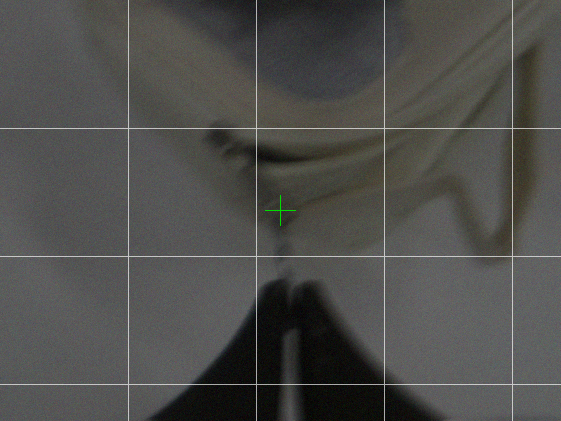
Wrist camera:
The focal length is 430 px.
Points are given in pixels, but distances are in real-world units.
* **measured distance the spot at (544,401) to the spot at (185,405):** 15 centimetres.
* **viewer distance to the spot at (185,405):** 6 centimetres.
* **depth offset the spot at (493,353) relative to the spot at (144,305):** -4 centimetres.
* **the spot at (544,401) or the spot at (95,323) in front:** The spot at (544,401).
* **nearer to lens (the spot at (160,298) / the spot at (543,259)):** The spot at (543,259).
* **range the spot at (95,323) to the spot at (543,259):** 20 centimetres.
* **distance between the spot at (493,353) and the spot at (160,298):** 15 centimetres.
